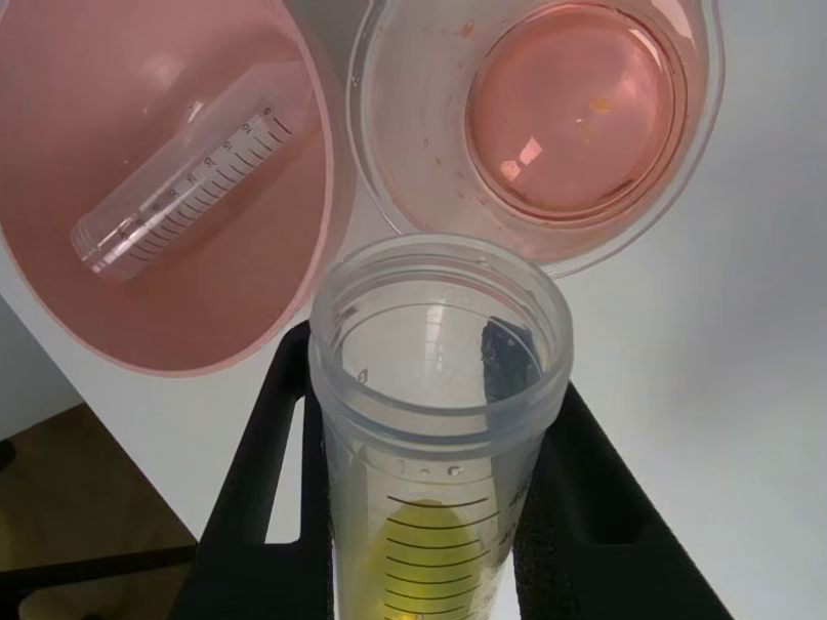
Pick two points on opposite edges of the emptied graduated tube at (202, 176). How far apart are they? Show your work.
True size ≈ 2.9 cm
Opposite edges: (170, 139), (221, 198)
Apparent size = sqrt((221 - 170)^2 + (198 - 139)^2) = 78 px
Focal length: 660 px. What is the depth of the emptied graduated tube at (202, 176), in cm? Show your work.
Depth = focal length * true size / apparent size = 660 * 2.9 / 78 = 24.5 cm
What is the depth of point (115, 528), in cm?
169.8
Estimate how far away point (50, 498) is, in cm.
175.7
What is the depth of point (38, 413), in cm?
84.2
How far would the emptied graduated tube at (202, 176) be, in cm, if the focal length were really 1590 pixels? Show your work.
Depth = focal length * true size / apparent size = 1590 * 2.9 / 78 = 59.1 cm
